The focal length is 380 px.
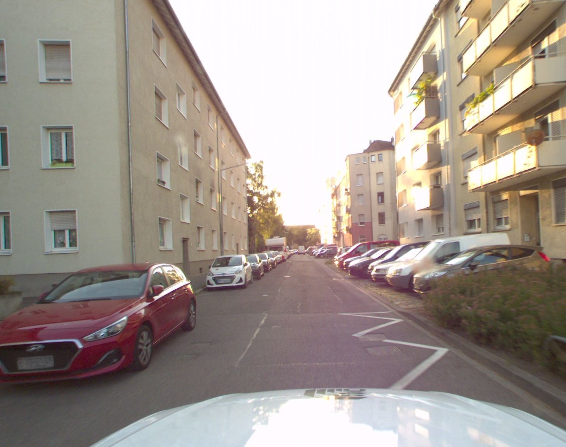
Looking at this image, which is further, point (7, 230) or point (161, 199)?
point (161, 199)

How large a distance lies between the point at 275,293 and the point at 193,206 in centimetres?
1198

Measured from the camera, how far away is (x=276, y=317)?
8996mm

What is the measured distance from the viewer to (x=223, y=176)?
3548cm

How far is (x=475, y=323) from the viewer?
18.0 feet

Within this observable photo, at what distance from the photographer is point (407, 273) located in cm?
1208

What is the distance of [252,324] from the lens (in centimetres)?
830

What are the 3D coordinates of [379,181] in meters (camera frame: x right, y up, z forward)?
(16.77, 6.98, 63.38)

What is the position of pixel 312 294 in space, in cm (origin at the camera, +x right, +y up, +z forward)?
(110, -249, 1313)

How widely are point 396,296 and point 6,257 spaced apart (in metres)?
14.0

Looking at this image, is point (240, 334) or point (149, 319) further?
point (240, 334)

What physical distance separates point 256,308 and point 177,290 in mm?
3555

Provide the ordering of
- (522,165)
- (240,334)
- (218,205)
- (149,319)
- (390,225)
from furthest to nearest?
(390,225)
(218,205)
(522,165)
(240,334)
(149,319)

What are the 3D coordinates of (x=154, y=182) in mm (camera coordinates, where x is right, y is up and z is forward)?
(-5718, 1821, 18345)

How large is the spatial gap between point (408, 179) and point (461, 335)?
2639 cm

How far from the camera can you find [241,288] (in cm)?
1698

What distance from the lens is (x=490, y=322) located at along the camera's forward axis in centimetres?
511

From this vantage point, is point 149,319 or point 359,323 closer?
point 149,319

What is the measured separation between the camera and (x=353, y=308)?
32.5 ft

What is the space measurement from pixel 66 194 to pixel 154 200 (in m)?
3.76

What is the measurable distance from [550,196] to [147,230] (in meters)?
16.3

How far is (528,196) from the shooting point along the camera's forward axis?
48.8ft

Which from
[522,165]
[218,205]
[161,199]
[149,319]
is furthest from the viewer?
[218,205]
